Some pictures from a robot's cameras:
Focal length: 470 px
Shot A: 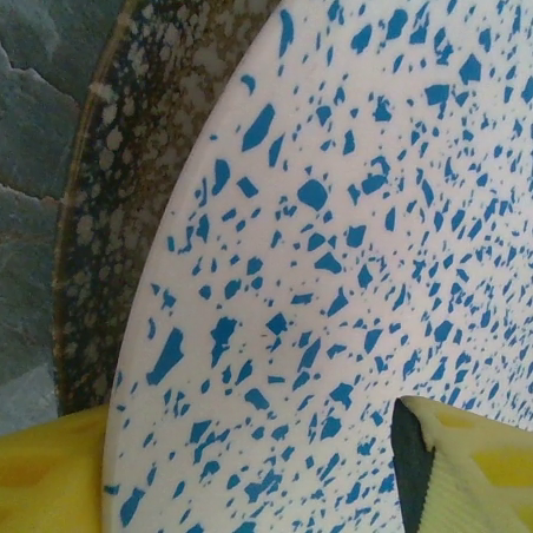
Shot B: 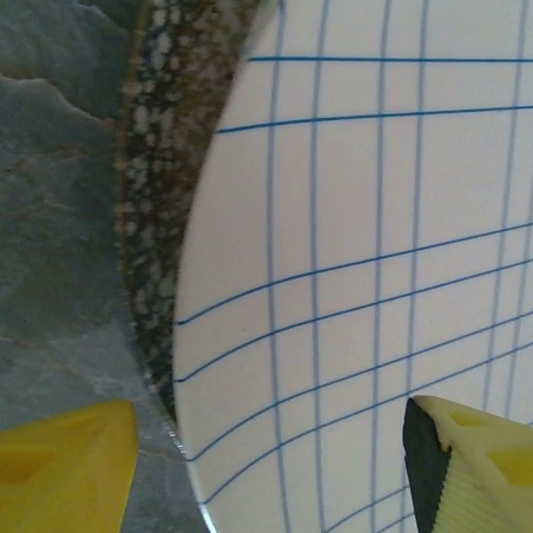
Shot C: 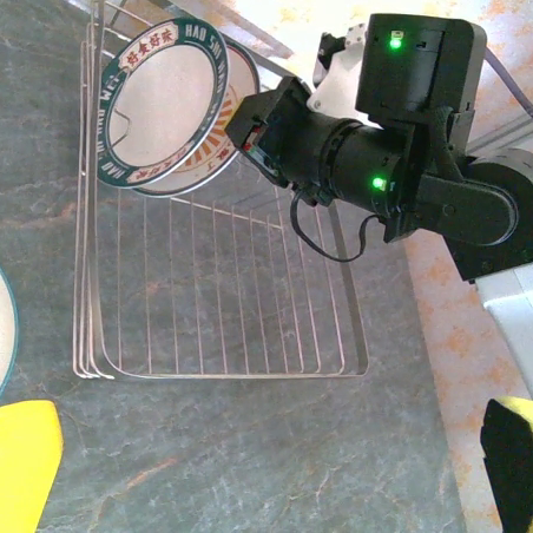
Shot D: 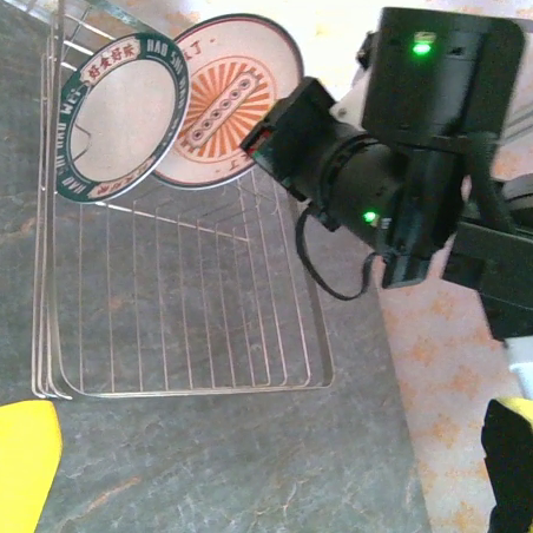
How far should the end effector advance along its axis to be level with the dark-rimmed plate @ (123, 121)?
Approx. 15.2 inches.
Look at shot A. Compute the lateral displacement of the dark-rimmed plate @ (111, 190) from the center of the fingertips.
Something like 1.1 inches left.
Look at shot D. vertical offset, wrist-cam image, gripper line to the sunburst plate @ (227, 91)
You need 0.7 inches up.
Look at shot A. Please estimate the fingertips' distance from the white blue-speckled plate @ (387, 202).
2.3 inches, roughly.
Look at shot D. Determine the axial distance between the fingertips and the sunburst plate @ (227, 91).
15.3 inches in the pointing direction.
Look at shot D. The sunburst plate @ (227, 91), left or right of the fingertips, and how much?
Best guess: 1.6 inches left.
